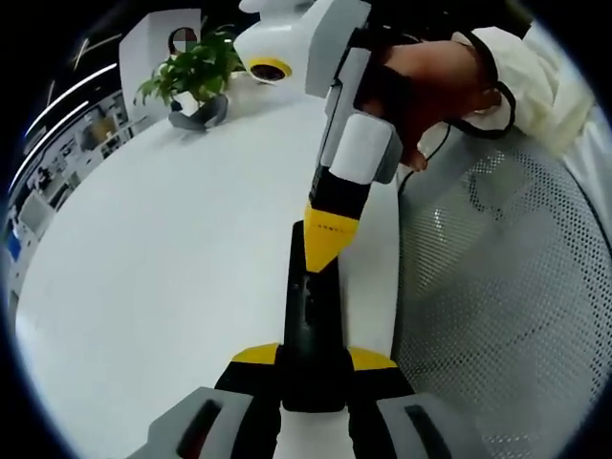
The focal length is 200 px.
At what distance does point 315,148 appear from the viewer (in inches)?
12.05

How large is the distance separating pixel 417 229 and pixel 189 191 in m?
0.285

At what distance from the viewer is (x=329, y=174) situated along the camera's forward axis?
0.093 m

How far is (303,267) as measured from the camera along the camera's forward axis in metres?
0.150

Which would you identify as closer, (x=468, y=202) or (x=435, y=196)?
(x=468, y=202)

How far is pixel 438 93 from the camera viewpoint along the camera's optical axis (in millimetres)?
78

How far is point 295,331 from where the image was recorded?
0.112 m

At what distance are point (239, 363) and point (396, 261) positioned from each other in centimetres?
14.5

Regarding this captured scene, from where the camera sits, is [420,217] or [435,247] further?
[420,217]

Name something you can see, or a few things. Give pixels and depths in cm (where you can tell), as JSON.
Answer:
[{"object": "white table", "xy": [143, 268], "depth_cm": 15.5}, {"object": "black remote control", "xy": [308, 316], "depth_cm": 12.5}, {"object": "yellow ring", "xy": [256, 62]}, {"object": "potted plant", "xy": [196, 77]}]

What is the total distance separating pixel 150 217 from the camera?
202mm

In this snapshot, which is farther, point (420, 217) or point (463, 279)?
point (420, 217)

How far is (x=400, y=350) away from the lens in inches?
4.90

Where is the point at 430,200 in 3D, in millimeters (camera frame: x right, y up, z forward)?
(116, 45, 177)

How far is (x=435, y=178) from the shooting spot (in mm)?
179

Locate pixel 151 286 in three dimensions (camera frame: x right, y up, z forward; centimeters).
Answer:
(-15.8, -4.0, 14.3)

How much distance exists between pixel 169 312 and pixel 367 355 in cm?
15.5

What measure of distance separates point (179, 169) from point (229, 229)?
212 mm
